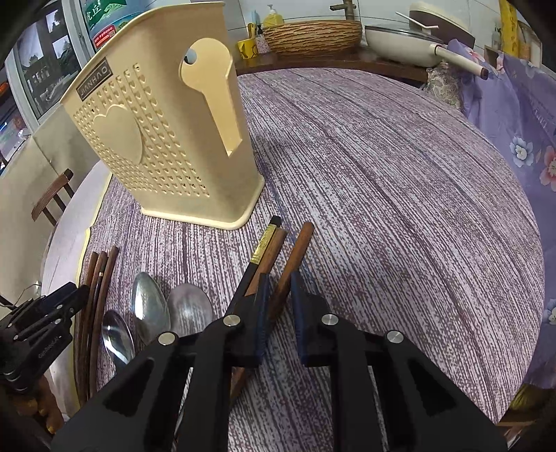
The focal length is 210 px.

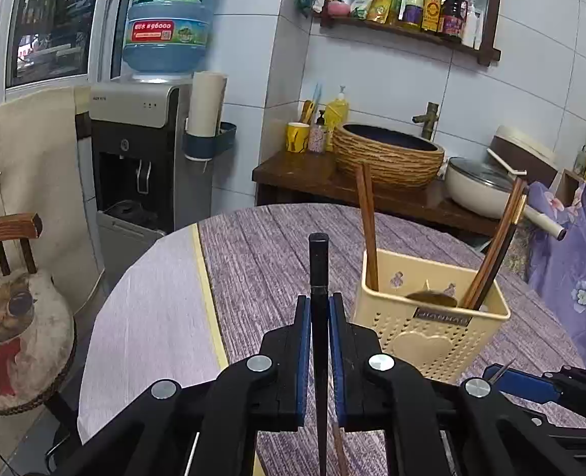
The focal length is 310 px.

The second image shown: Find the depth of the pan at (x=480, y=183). 76.2 cm
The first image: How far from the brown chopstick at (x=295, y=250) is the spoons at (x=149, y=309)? 10.8 cm
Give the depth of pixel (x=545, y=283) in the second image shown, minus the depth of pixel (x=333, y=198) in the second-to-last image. 52.9 cm
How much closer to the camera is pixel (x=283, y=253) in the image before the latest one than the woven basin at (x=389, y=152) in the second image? 67.8 cm
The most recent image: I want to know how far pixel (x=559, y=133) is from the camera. 94.4 cm
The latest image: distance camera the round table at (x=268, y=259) 52.2 cm
